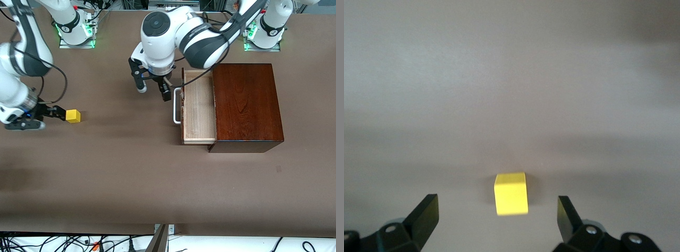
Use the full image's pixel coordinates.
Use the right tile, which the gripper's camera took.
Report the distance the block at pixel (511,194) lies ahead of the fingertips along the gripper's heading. 13.4 centimeters
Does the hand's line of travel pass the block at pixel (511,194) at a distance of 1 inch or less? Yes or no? no
